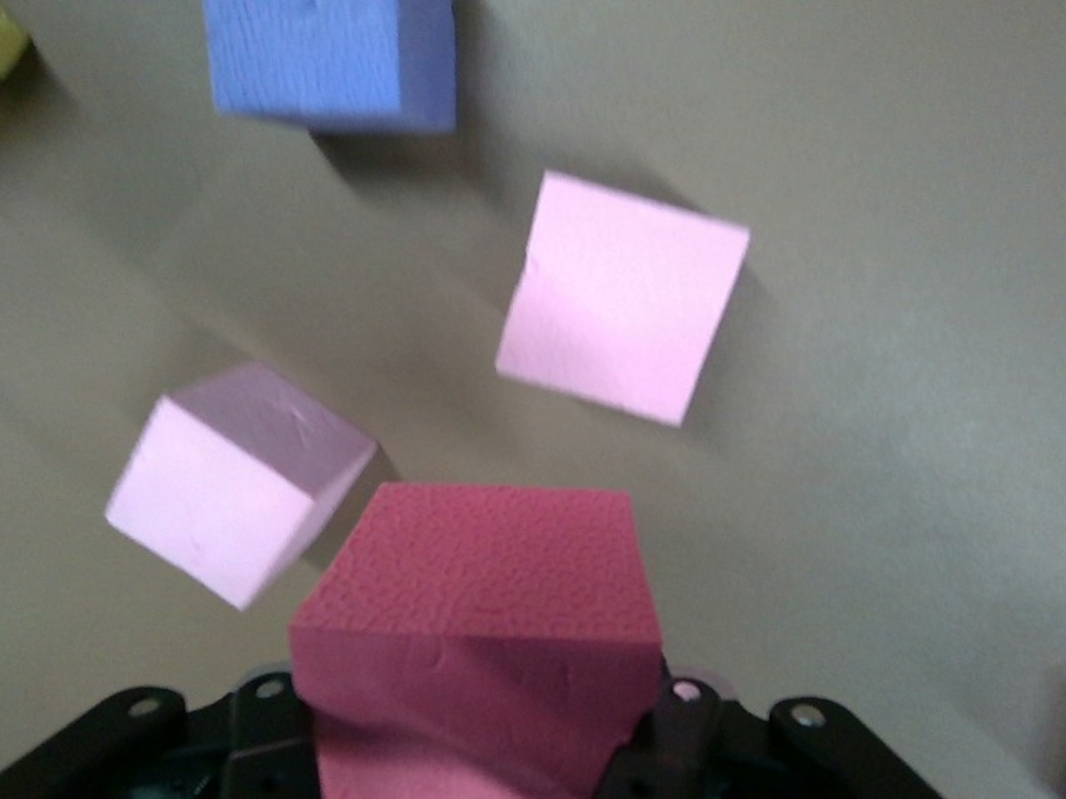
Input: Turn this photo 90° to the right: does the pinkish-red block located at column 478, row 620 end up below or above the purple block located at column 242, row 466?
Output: below
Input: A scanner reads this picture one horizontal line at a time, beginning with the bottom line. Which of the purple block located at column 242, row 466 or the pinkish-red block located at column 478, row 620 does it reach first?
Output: the pinkish-red block
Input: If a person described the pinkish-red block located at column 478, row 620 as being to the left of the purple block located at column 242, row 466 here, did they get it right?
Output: no
